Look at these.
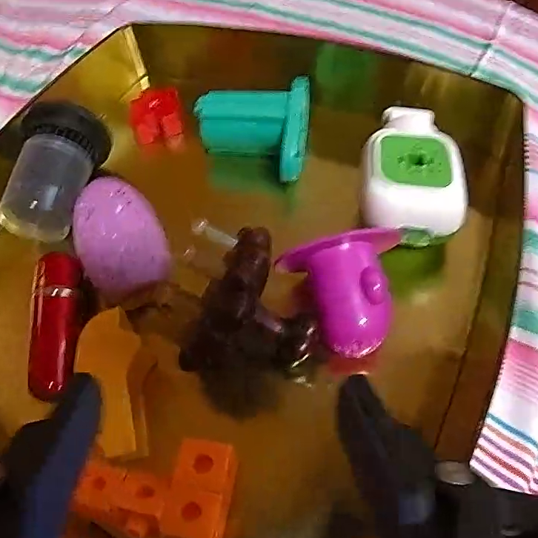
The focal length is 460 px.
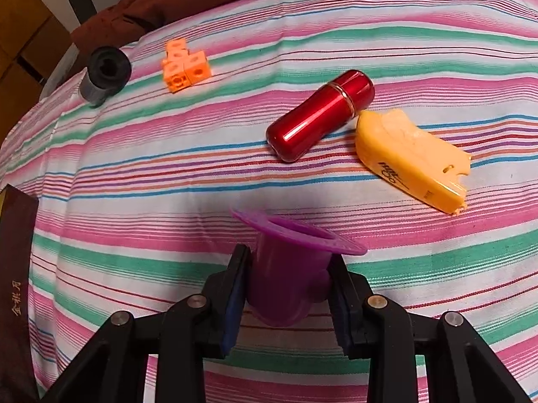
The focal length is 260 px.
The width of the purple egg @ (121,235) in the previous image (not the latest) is 4.4 centimeters.
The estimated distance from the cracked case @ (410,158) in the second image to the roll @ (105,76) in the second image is 30.2 centimeters.
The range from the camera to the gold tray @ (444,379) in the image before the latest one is 17.6 centimeters.
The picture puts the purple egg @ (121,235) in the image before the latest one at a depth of 21.1 centimeters.
